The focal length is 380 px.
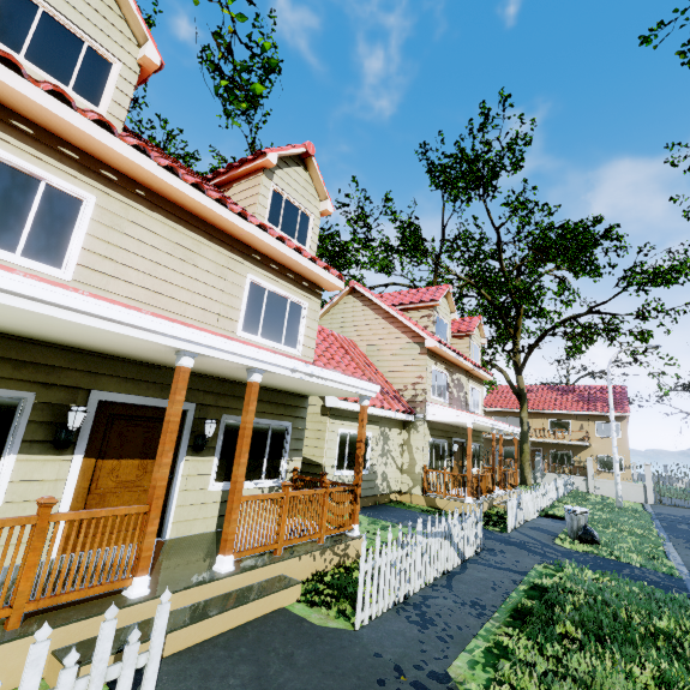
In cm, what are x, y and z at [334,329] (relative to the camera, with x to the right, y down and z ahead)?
(-50, -82, 1916)

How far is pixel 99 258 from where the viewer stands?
236 inches

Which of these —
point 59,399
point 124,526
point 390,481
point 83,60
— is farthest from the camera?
point 390,481

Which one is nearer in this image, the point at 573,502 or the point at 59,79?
the point at 59,79

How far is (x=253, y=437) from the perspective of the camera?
27.4ft

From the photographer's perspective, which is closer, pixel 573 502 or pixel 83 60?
pixel 83 60

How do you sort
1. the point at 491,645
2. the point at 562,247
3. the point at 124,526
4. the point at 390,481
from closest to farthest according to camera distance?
1. the point at 124,526
2. the point at 491,645
3. the point at 390,481
4. the point at 562,247

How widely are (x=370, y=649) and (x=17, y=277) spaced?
545cm

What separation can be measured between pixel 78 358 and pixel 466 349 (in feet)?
59.6

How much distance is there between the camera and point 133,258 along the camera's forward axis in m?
6.40

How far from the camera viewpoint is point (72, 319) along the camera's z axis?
395cm

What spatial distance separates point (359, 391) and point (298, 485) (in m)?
2.82

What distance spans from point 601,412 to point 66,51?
42.1m

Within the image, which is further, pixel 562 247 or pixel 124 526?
pixel 562 247

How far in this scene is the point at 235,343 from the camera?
549 cm

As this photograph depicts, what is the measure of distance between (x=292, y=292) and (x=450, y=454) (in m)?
11.7

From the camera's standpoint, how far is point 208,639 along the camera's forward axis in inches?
180

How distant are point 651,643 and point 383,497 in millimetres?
9585

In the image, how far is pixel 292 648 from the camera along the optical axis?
458 centimetres

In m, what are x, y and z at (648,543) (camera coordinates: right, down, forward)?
(9.66, 6.26, 12.11)

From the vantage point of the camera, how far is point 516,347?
28.5m

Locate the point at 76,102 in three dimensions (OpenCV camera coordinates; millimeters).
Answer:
(-4025, -3653, 5776)

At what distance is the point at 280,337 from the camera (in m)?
9.11
